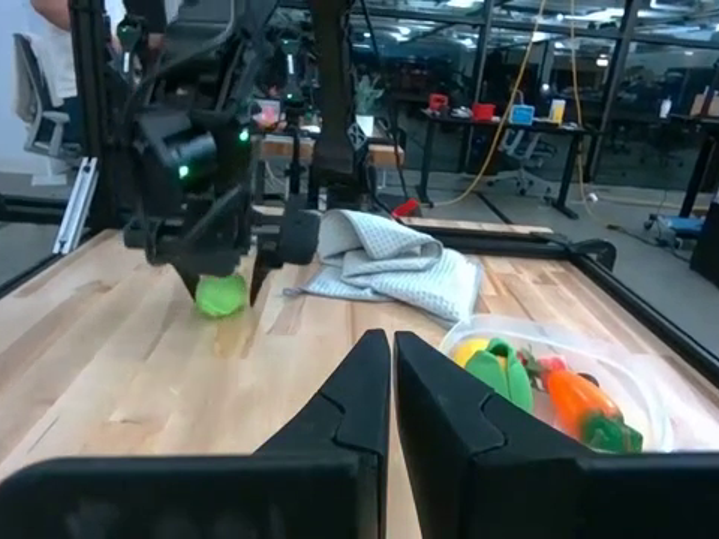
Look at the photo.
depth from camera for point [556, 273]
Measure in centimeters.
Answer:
71.7 centimeters
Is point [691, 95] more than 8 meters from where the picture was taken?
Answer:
no
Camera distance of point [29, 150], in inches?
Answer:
127.1 inches
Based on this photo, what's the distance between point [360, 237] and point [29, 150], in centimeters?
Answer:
349.8 centimeters
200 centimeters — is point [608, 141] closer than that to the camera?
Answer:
no
